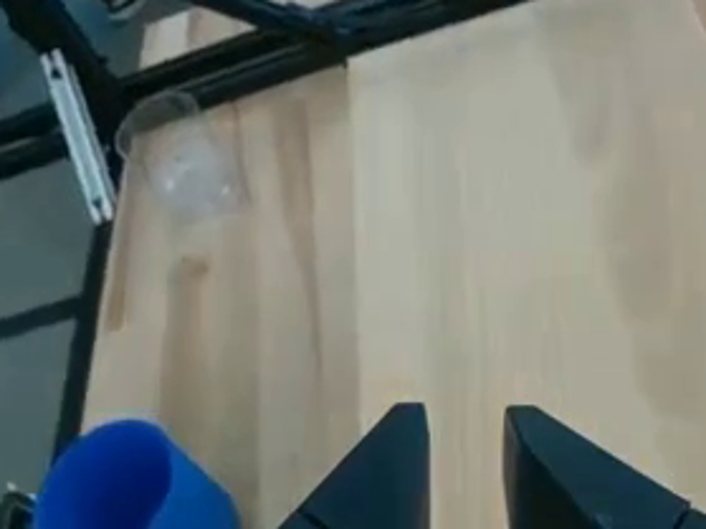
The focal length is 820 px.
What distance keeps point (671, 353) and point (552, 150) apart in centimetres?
13.2

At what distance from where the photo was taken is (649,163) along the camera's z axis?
380 mm

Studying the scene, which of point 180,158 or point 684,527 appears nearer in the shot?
point 684,527

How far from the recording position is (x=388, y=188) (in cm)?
42.9

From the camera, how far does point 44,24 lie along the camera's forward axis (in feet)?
2.386

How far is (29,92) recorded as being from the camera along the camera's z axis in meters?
2.849

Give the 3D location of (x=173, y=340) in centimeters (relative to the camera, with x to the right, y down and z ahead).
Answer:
(-13.3, 5.7, 62.4)

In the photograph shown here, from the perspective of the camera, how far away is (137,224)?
0.728m

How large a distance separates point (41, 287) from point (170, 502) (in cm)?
182.6

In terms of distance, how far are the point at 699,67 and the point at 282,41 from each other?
1.540 ft

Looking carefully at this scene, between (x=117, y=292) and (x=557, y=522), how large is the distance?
63.6cm

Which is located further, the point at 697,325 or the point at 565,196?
the point at 565,196

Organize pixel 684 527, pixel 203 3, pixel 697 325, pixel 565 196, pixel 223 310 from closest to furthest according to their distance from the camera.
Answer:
pixel 684 527
pixel 697 325
pixel 565 196
pixel 223 310
pixel 203 3

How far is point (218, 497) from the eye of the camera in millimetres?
488

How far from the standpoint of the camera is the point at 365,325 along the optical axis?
0.377 m

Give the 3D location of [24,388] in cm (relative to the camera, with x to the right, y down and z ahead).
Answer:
(-75.0, 28.5, 192.0)

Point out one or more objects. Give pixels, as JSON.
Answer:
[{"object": "glass mug", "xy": [188, 163]}, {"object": "blue mug", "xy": [132, 510]}]

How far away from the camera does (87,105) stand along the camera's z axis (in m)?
0.781
